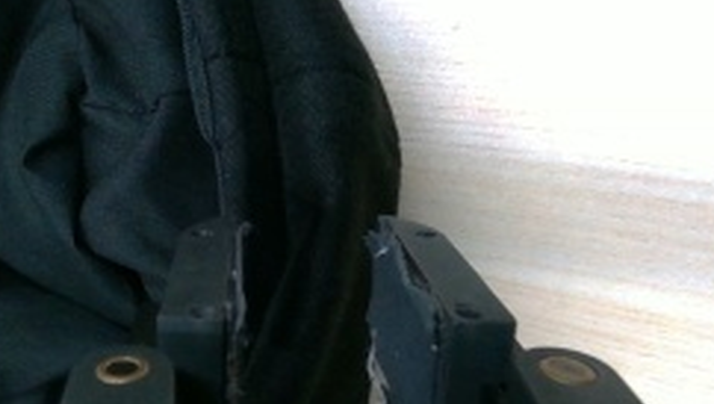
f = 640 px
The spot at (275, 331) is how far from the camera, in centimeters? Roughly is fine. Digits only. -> 10
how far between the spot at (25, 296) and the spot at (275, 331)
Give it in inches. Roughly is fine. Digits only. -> 3
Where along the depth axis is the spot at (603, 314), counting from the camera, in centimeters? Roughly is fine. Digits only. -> 17
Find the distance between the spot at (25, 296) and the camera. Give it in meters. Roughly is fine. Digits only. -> 0.15
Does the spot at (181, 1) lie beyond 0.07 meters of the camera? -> Yes
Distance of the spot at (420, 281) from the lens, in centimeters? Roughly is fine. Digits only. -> 9
